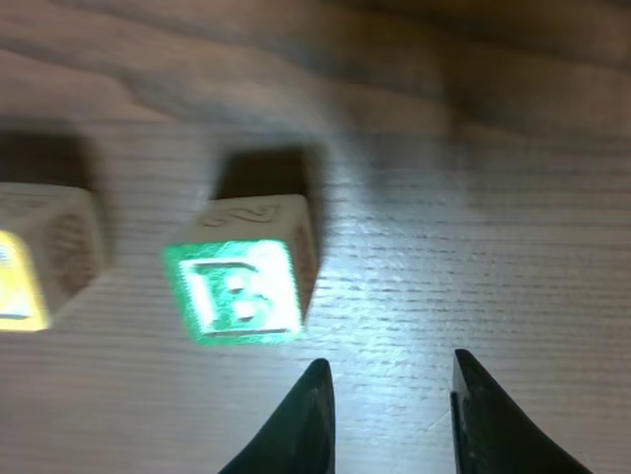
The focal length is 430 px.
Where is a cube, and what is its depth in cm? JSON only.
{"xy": [241, 261], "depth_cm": 10.0}
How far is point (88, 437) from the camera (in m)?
0.170
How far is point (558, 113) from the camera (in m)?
0.115
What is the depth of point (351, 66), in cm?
11.1
